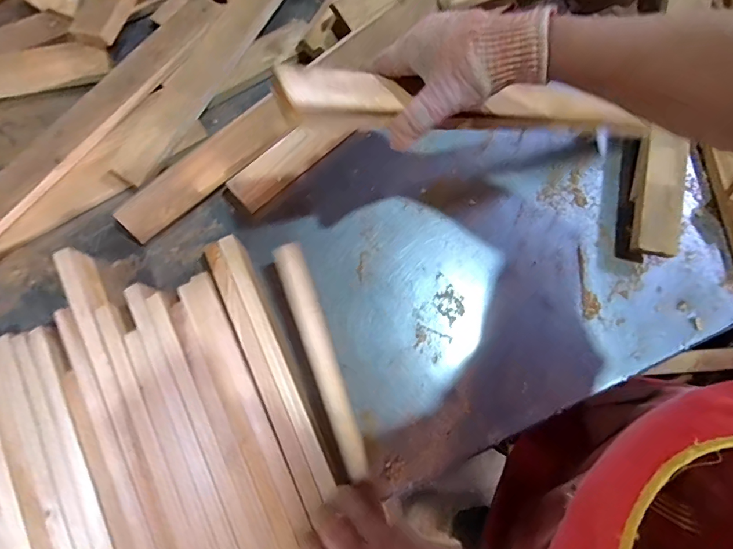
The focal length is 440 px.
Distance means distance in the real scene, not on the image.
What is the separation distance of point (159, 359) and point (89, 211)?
245 millimetres

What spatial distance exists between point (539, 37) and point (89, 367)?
1.826ft

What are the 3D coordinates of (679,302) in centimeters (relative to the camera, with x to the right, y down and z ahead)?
(41.5, 3.7, 58.2)

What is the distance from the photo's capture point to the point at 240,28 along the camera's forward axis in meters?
0.631

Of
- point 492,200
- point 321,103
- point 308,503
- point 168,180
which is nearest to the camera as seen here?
point 321,103

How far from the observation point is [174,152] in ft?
1.957

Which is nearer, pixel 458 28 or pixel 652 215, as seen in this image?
pixel 458 28

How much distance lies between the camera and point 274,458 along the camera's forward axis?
0.480m

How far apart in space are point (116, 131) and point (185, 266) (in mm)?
202

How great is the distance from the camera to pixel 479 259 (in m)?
0.592

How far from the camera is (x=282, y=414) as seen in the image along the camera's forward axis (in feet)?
1.606

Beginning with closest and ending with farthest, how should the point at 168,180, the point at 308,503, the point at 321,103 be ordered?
1. the point at 321,103
2. the point at 308,503
3. the point at 168,180

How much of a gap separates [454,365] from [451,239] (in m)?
0.168

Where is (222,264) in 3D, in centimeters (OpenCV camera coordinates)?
(-17.1, -1.2, 52.2)

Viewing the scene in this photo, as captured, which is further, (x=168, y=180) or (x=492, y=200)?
(x=492, y=200)

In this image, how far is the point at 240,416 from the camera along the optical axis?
0.489 meters

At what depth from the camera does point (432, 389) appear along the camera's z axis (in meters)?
0.549

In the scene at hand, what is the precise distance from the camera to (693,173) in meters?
0.624

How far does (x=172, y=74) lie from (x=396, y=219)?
0.371 meters

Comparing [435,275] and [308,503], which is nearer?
[308,503]

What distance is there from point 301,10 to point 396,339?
546mm

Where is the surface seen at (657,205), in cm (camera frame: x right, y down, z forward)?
(37.5, -8.9, 56.5)

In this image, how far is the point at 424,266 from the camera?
1.918ft
